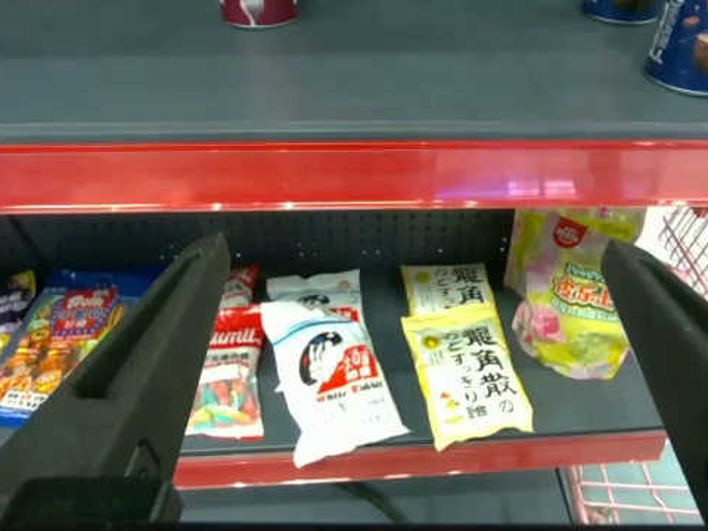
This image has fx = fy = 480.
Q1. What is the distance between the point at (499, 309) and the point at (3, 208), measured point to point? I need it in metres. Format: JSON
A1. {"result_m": 0.506}

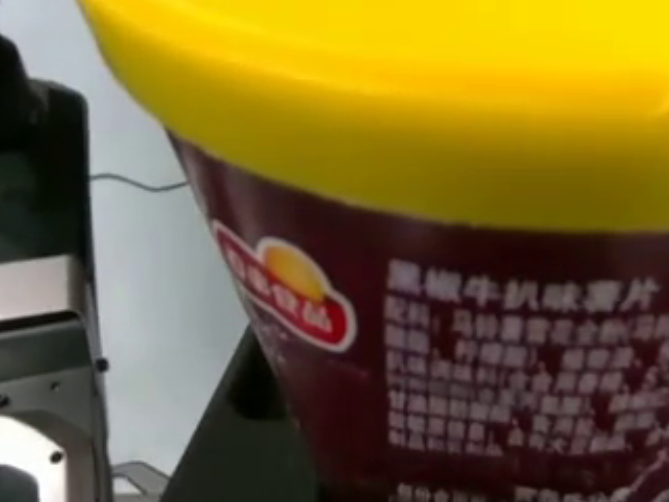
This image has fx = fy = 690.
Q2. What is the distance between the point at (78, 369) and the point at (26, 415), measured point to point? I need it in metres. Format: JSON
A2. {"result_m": 0.042}

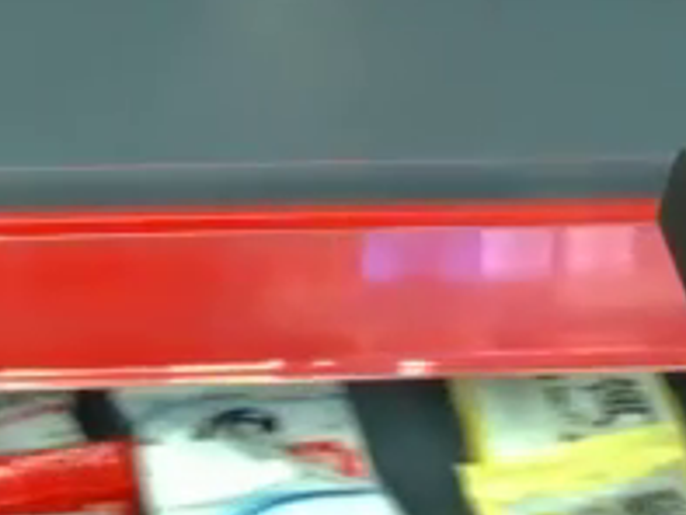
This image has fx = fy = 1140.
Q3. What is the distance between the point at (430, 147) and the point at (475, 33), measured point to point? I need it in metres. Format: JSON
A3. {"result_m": 0.042}

